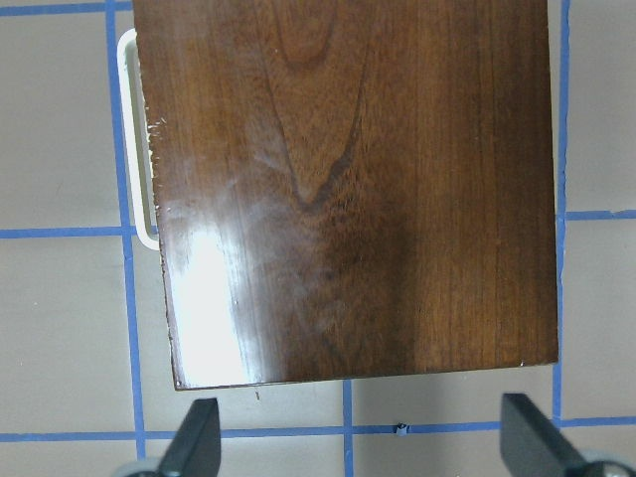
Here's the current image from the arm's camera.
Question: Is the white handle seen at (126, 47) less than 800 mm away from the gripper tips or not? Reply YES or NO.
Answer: YES

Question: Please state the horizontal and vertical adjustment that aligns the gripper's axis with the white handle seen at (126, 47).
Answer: left 164 mm, up 183 mm

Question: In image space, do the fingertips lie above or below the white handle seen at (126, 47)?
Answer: below

